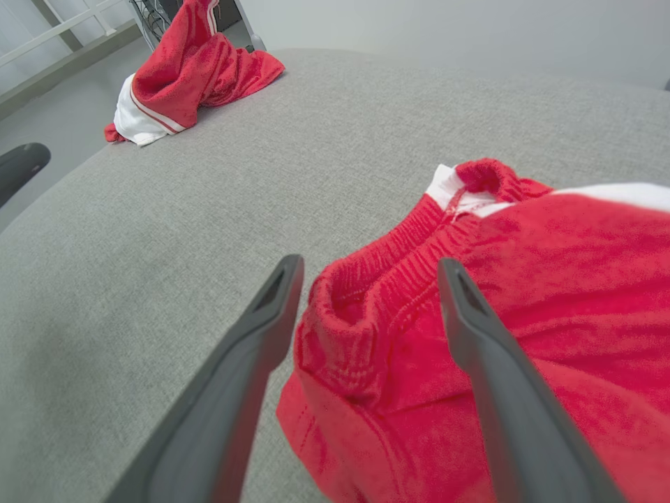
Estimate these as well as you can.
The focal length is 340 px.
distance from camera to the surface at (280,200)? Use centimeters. Estimated at 24.1 centimeters.
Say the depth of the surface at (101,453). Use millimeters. Roughly 180 millimeters from the viewpoint.
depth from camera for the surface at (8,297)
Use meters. 0.305 meters from the camera.
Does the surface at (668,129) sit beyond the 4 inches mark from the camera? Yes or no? yes
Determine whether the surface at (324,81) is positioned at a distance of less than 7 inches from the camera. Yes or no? no
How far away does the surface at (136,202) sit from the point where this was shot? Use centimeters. It's 30.9 centimeters away.
